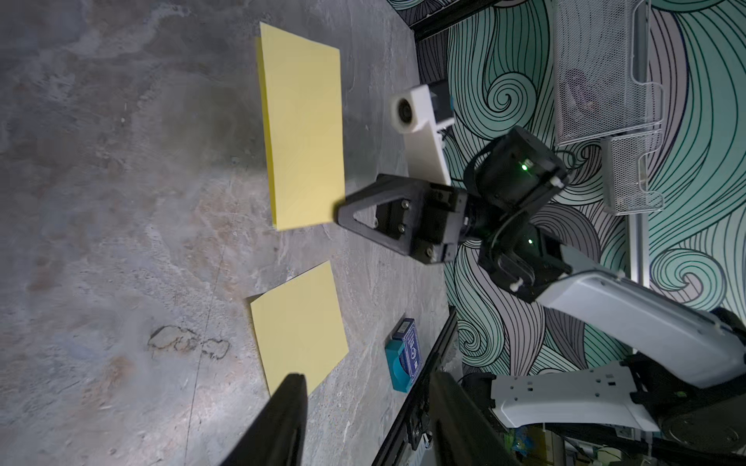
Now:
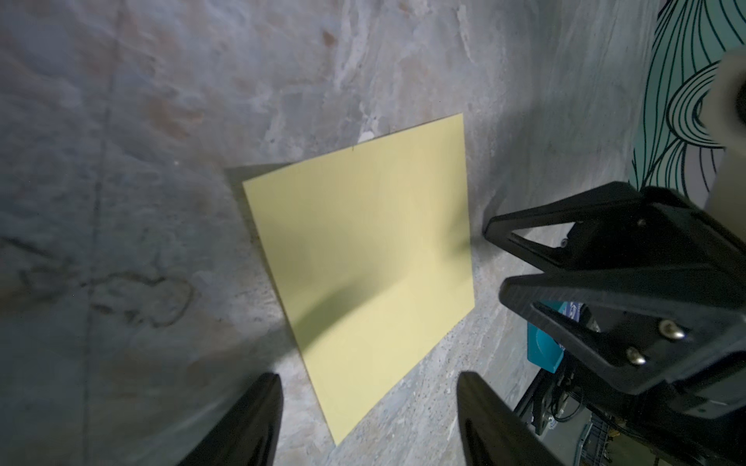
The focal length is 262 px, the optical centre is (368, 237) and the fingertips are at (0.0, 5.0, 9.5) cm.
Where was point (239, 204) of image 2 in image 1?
[246, 310]
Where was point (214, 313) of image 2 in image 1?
[235, 354]
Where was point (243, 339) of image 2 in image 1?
[243, 365]
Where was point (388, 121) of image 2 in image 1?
[297, 270]
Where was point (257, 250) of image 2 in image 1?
[250, 327]
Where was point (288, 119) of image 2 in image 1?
[262, 278]
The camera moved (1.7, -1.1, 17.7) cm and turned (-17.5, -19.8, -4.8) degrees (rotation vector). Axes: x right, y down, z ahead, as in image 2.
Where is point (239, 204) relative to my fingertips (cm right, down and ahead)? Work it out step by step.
Match in image 1: (246, 310)
Lens distortion: small
Corrected for the turn = (246, 310) rotated by (17.5, 19.8, 4.8) degrees = (345, 219)
Shift in x = 345 - 239 = 106 px
Pixels from centre = 345 - 368 = -23 px
Depth = (focal length * move right - pixels from centre * move ahead) / shift = (262 * 1.7 - (-23) * 17.7) / 106 = (445.4 - (-407.1)) / 106 = 852.5 / 106 = 8.0 cm
Right of the camera = (x - centre x) * depth / focal length = (239 - 368) * 8.0 / 262 = -3.9 cm
Down from the camera = (y - centre y) * depth / focal length = (204 - 237) * 8.0 / 262 = -1.0 cm
Offset = (right, down, depth) - fingertips = (-3.9, -1.0, 8.0) - (0.0, 5.0, 9.5) = (-3.9, -6.0, -1.5) cm
If I closed now, would that point be between the fingertips? no
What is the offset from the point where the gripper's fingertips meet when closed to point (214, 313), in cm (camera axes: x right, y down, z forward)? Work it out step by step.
Match in image 1: (235, 354)
Lens distortion: small
Corrected for the turn = (235, 354) rotated by (17.5, 19.8, 4.8) degrees = (337, 254)
Shift in x = 337 - 214 = 123 px
Pixels from centre = 337 - 368 = -31 px
Depth = (focal length * move right - pixels from centre * move ahead) / shift = (262 * 1.7 - (-31) * 17.7) / 123 = (445.4 - (-548.7)) / 123 = 994.1 / 123 = 8.1 cm
Right of the camera ~ -4.8 cm
Down from the camera ~ 2.2 cm
Offset = (right, down, depth) - fingertips = (-4.8, 2.2, 8.1) - (0.0, 5.0, 9.5) = (-4.8, -2.8, -1.4) cm
If I closed now, would that point be between the fingertips? no
